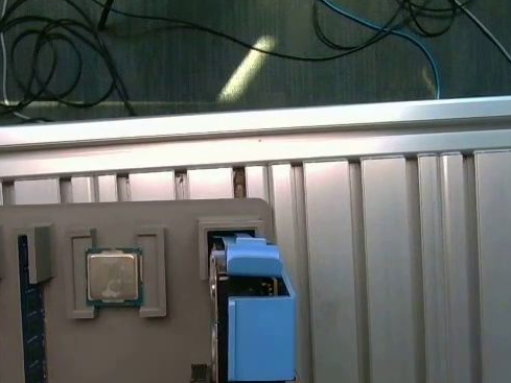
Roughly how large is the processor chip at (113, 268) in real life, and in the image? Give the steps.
Physical span ≈ 3.6 cm
Edges: (113, 248), (115, 303)
Apparent span = sqrt((115 - 113)^2 + (303 - 248)^2) = 55 px
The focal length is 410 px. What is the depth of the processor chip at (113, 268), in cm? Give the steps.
Distance = focal length * physical span / apparent span = 410 * 3.6 / 55 = 26.8 cm
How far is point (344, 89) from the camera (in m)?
1.116
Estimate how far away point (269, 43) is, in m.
1.106
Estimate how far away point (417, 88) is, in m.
1.120
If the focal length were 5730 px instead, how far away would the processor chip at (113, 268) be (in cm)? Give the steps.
Distance = focal length * physical span / apparent span = 5730 * 3.6 / 55 = 375.1 cm
